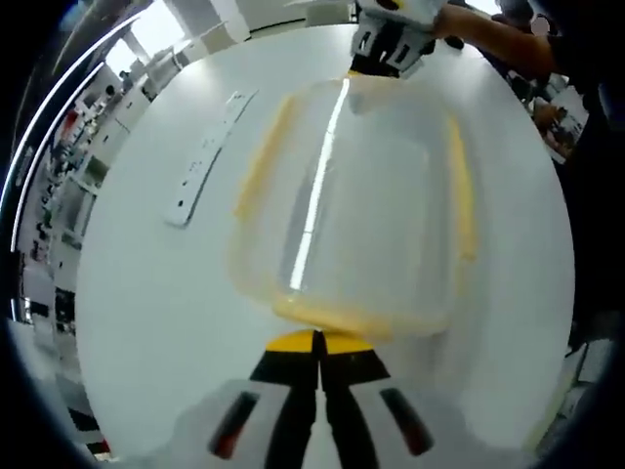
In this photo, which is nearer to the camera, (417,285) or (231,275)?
(417,285)

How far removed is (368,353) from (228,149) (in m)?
0.294

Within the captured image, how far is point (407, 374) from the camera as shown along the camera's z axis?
13.8 centimetres

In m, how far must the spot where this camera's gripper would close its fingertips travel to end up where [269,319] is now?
0.074

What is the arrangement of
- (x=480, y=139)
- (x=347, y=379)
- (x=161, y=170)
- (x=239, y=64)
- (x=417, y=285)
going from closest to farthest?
1. (x=347, y=379)
2. (x=417, y=285)
3. (x=480, y=139)
4. (x=161, y=170)
5. (x=239, y=64)

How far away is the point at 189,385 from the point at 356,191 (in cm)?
30.3

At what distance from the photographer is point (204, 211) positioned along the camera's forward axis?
0.232 meters

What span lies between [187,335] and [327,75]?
44.2cm

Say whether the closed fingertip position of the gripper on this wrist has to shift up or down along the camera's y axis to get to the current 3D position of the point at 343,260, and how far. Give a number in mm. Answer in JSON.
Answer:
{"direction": "up", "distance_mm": 27}

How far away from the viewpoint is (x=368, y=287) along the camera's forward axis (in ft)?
0.558

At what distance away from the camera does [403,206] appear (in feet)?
0.612

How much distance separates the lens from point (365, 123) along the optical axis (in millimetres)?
229

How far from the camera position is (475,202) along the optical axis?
17.2 cm

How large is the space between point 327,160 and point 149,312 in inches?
12.38

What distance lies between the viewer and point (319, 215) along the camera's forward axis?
0.200 m

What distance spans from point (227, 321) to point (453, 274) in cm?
22.6

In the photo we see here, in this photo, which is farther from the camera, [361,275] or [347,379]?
[361,275]

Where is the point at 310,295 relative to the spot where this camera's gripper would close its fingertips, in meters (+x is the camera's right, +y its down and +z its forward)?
(-0.003, 0.005, 0.053)

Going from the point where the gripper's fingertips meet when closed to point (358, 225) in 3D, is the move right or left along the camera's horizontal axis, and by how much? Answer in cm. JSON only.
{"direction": "right", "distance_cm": 4.2}

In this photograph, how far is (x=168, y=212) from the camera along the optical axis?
24.5 cm

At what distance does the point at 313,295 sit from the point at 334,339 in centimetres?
8.3

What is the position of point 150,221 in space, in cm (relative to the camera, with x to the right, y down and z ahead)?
(-26.8, -2.0, 25.4)

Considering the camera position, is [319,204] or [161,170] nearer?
[319,204]

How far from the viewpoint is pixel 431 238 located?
172mm

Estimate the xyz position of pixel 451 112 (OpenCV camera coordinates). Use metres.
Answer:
(0.199, -0.177, 0.214)

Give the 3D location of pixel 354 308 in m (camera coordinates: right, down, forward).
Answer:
(0.032, 0.064, 0.167)

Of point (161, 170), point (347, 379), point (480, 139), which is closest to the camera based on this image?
point (347, 379)
